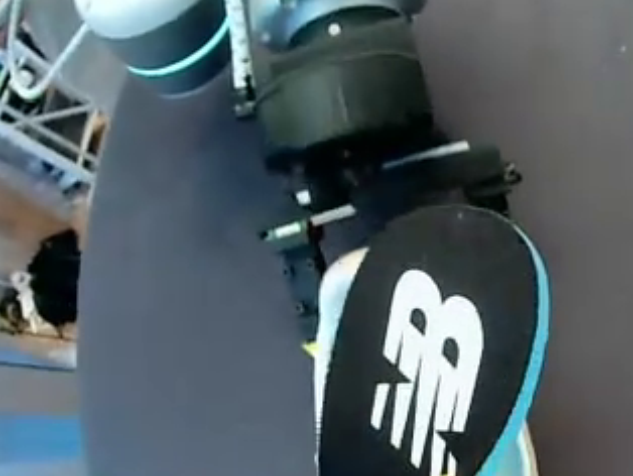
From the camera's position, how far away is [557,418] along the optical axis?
197 mm

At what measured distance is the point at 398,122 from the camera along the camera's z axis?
0.147m

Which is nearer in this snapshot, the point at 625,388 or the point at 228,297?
the point at 625,388

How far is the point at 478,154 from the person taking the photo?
0.187 meters

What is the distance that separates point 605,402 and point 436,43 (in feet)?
0.985

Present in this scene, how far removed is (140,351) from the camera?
35.2 centimetres

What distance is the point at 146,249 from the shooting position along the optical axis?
15.12 inches

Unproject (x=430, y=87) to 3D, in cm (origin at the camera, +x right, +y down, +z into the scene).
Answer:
(7.9, -11.8, 30.6)

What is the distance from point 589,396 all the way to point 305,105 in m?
0.214

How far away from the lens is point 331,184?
19.8 centimetres

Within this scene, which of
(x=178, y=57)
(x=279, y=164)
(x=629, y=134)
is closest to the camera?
(x=279, y=164)

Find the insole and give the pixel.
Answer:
[426, 362]

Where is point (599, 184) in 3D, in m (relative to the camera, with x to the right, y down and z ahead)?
(0.176, -0.042, 0.229)

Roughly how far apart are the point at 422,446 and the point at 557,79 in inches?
11.06

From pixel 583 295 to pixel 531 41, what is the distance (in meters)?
0.212

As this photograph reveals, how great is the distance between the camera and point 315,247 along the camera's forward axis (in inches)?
8.97

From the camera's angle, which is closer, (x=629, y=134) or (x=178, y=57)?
(x=629, y=134)

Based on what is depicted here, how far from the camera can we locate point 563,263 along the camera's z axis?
224 mm
